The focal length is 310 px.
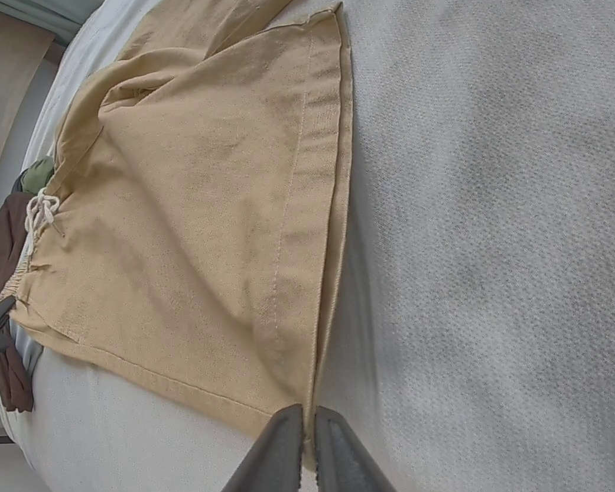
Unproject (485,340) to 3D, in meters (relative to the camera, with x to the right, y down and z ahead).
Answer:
(0.063, 0.033, 0.096)

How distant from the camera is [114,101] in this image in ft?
0.77

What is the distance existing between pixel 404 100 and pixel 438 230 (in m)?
0.06

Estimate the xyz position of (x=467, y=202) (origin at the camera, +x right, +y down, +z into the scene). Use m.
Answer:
(0.061, -0.016, 0.108)

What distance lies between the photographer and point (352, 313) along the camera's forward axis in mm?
128

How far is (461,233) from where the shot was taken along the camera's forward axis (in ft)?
0.35

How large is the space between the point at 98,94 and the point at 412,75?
293 millimetres

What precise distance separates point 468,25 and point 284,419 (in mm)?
178

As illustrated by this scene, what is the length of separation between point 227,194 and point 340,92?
79mm

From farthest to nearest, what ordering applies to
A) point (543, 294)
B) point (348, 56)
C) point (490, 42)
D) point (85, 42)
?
point (85, 42) > point (348, 56) > point (490, 42) > point (543, 294)

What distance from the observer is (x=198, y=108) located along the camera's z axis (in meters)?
0.18

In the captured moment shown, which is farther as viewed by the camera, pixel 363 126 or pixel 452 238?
pixel 363 126

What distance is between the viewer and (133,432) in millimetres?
196

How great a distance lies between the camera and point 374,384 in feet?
0.38

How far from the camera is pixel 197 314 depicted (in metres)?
0.17

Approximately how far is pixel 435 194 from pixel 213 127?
5.14 inches

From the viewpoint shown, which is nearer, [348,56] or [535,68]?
[535,68]

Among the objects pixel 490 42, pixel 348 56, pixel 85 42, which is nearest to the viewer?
pixel 490 42

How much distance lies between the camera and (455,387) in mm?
99

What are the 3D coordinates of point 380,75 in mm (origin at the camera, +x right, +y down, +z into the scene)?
(36, -85, 140)

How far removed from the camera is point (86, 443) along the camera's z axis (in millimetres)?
240

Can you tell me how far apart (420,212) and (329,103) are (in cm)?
7.2
